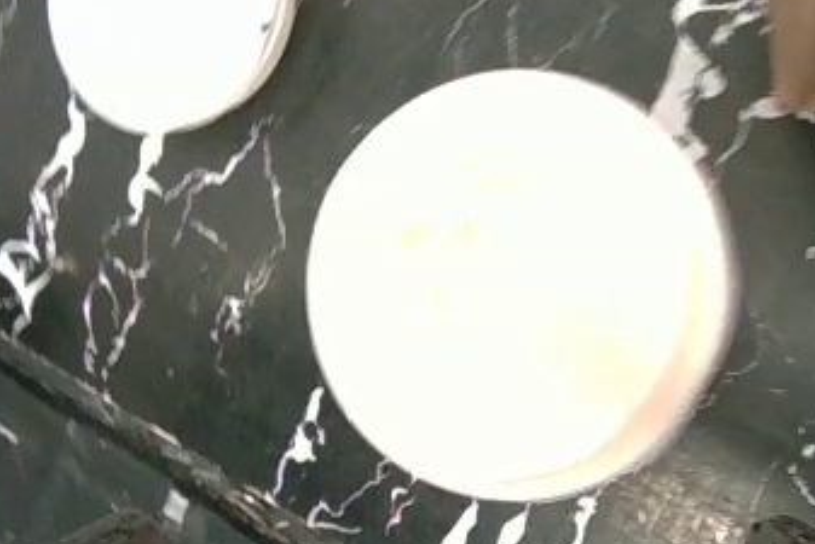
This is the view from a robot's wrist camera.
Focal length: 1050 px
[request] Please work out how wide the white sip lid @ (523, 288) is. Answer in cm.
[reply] roughly 8.7 cm
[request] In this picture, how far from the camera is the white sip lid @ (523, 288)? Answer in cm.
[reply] Its depth is about 20.9 cm.
